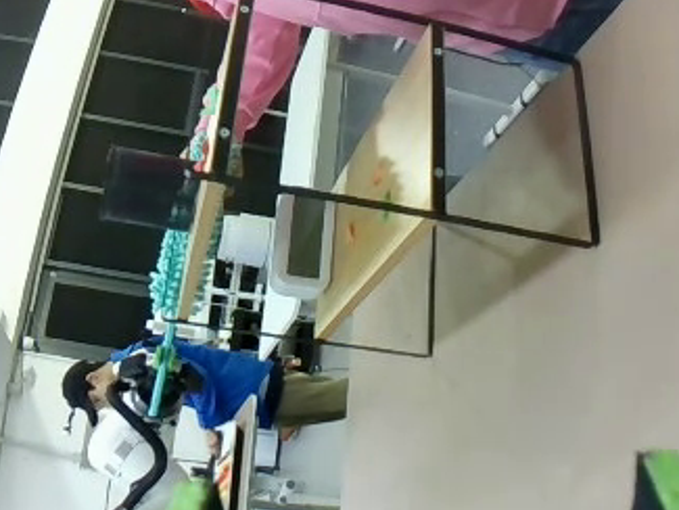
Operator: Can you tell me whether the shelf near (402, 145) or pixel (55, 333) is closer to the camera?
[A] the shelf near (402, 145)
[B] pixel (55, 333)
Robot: A
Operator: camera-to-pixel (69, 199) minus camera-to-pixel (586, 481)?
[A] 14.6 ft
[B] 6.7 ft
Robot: A
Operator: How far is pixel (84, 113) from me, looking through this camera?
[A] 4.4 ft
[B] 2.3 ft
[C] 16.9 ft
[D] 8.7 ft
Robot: C
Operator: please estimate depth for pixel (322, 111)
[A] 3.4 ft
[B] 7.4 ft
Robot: B
